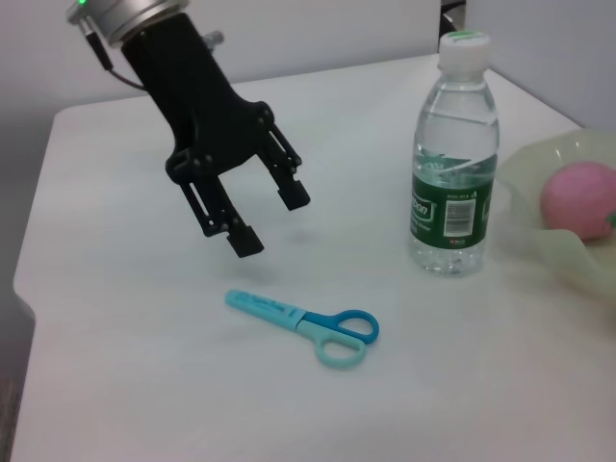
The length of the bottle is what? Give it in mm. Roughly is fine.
My estimate is 180 mm.
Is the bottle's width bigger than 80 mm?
no
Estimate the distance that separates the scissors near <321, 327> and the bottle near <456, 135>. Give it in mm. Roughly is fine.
It comes to 161 mm.
